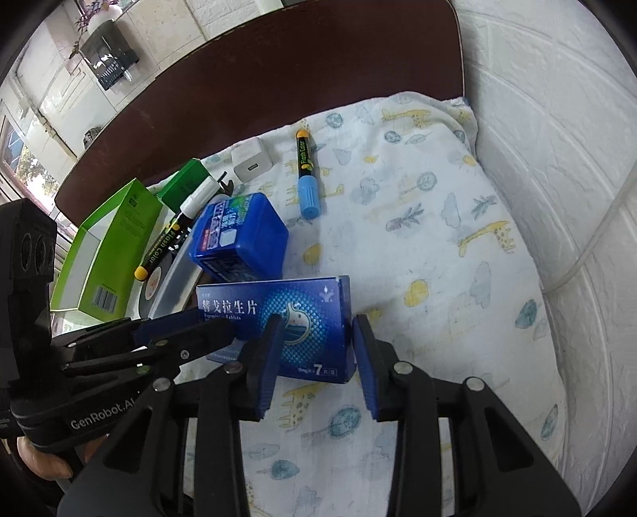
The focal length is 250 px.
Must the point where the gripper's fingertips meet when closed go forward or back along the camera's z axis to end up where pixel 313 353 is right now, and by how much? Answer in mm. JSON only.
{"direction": "back", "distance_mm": 24}

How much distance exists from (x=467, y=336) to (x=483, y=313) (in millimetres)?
16

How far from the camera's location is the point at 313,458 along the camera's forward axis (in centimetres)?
10.3

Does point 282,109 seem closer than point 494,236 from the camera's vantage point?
No

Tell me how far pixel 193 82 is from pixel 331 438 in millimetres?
331

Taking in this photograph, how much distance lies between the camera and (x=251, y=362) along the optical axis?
0.078 meters

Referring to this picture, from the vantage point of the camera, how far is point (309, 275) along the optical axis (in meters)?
0.163

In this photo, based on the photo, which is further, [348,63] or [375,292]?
[348,63]

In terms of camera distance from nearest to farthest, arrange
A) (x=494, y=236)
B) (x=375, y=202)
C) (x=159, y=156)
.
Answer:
1. (x=494, y=236)
2. (x=375, y=202)
3. (x=159, y=156)

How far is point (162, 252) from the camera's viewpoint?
184mm

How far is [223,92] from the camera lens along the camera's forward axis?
20.1 centimetres

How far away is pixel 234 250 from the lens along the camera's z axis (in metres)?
0.130

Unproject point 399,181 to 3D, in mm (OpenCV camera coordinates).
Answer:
(63, -64, 181)

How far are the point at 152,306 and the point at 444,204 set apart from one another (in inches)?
9.01

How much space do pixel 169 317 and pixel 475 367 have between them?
179 millimetres

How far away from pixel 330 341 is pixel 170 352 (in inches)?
2.89

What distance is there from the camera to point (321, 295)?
10.4 centimetres

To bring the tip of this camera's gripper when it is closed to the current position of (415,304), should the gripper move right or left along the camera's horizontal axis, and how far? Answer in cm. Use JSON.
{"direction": "right", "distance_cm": 5.3}

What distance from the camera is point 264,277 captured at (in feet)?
0.491

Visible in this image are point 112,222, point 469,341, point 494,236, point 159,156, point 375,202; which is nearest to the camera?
point 469,341

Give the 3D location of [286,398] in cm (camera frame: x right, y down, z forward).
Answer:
(-2.0, 8.0, 12.6)

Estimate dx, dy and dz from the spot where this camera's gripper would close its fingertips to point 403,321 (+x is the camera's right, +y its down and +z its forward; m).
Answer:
(0.045, -0.002, 0.000)

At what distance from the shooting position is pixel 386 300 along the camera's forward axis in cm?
13.8

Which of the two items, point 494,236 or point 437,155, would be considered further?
point 437,155

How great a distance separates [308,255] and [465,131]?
230 millimetres

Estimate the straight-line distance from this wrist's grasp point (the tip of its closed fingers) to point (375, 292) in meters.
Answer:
0.039

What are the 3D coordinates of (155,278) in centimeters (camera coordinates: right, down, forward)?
(-15.3, 1.6, 18.8)
